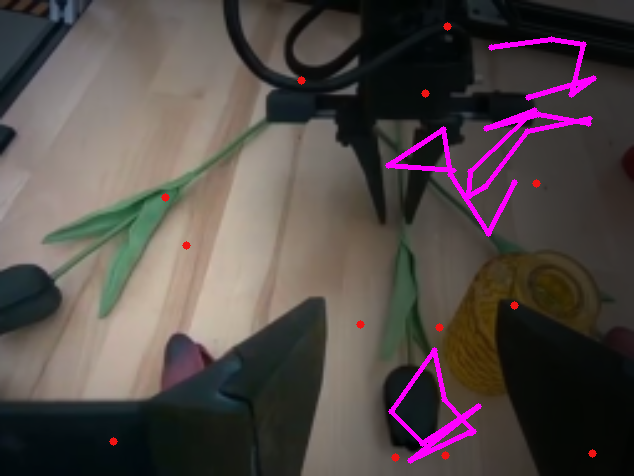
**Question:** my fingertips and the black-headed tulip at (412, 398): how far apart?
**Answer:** 15.9 centimetres

